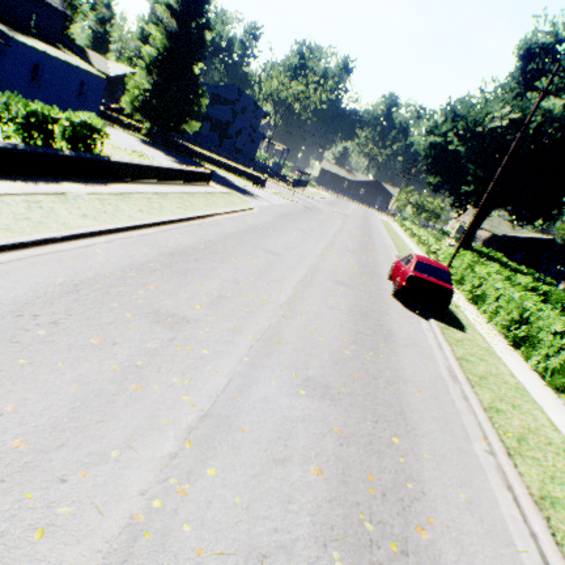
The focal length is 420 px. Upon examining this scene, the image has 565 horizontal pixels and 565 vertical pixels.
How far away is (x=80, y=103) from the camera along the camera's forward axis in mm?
33919

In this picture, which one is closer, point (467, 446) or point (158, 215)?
point (467, 446)

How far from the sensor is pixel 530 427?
27.5 feet

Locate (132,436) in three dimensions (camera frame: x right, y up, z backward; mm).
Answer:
(-1519, -1561, -4107)

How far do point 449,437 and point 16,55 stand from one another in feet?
107

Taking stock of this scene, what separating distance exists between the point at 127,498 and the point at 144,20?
8500 cm

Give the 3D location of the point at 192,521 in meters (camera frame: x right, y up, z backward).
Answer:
(-0.77, -2.06, -3.47)

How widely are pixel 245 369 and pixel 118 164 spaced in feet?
38.9

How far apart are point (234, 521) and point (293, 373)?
3.20m

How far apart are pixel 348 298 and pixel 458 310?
286 inches

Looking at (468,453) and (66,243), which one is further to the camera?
(66,243)

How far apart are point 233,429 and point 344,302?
25.5ft

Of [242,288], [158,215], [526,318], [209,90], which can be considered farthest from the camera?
[209,90]

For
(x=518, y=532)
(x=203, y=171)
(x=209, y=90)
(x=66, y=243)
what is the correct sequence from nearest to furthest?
(x=518, y=532) < (x=66, y=243) < (x=203, y=171) < (x=209, y=90)

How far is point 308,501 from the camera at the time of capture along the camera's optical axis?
4.22 meters

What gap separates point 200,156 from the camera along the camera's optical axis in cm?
3894

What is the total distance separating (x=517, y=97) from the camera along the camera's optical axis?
3967 cm

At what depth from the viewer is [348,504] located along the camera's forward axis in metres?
4.42

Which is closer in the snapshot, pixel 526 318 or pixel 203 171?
pixel 526 318

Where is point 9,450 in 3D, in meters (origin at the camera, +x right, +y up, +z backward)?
(-2.32, -1.43, -3.41)

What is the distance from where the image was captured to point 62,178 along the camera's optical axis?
40.8 feet

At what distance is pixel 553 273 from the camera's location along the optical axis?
63726 mm

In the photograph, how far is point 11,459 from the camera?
3.33 m
